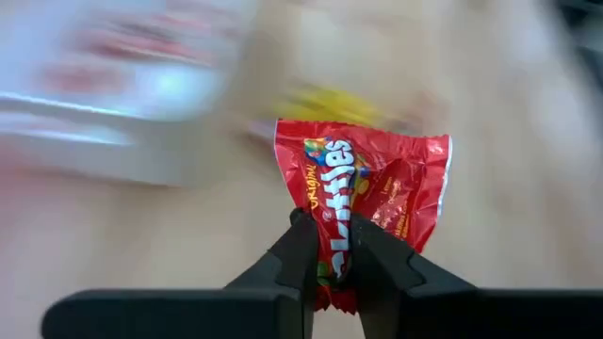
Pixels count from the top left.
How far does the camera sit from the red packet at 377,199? Around 10.4 centimetres.
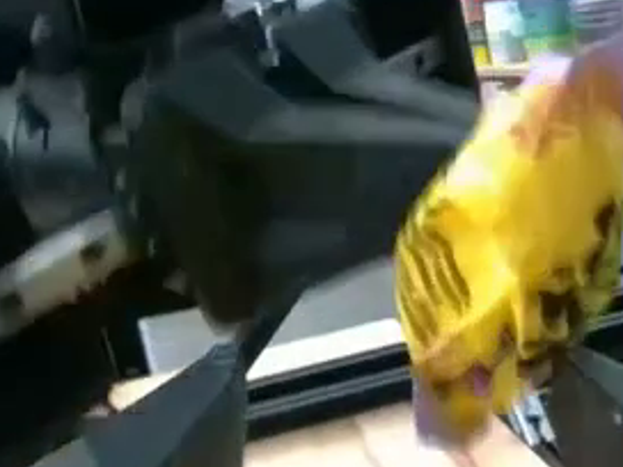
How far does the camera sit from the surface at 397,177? Around 14.1 centimetres.
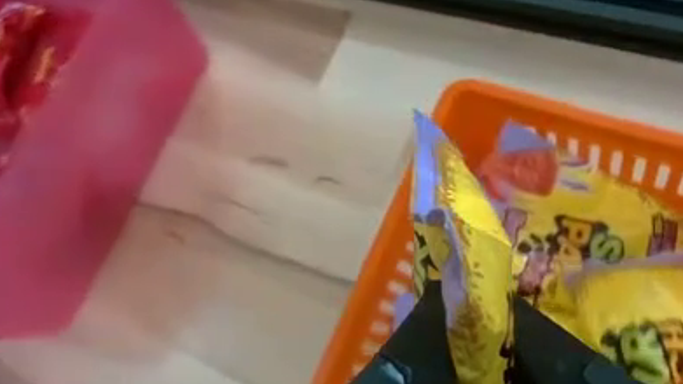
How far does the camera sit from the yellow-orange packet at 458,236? Around 8.8 centimetres.
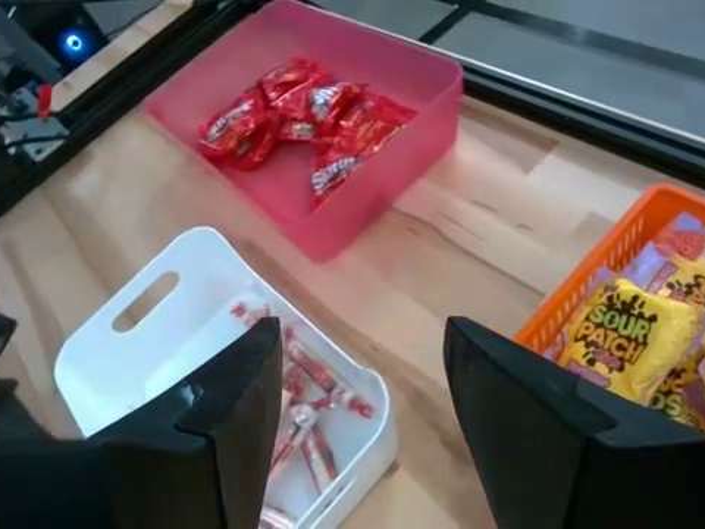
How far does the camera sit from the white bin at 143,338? Around 34.1 centimetres.
